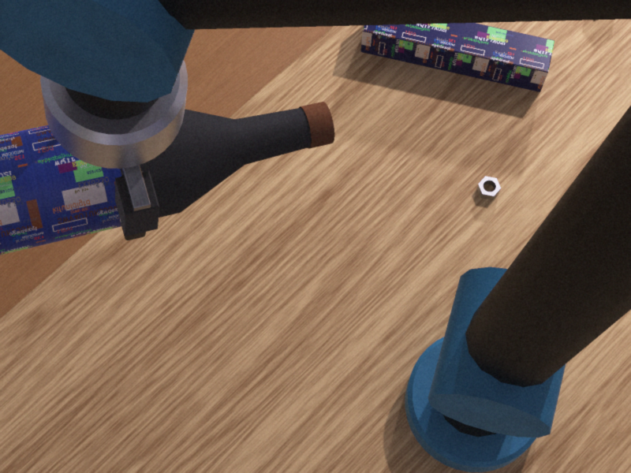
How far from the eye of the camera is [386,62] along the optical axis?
3.941 feet

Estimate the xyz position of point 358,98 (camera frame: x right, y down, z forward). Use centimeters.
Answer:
(4.3, -14.0, 118.6)

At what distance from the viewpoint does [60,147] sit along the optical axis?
2.444ft

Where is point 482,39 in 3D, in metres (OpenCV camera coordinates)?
(0.166, -0.195, 1.163)

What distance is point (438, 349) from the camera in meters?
1.06

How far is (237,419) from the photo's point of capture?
106.8 cm

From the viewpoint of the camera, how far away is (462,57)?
3.820 ft

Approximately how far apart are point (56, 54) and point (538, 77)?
0.73 meters

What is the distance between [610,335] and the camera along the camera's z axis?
1100mm

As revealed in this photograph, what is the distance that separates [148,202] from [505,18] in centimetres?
30.4

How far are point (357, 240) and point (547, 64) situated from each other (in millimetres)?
257

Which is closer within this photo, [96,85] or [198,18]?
[198,18]

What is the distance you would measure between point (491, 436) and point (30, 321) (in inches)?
17.27

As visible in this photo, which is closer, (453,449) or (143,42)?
(143,42)

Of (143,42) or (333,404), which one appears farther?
(333,404)

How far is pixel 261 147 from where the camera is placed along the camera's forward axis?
2.609 feet

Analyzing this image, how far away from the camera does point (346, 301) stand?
3.640 feet
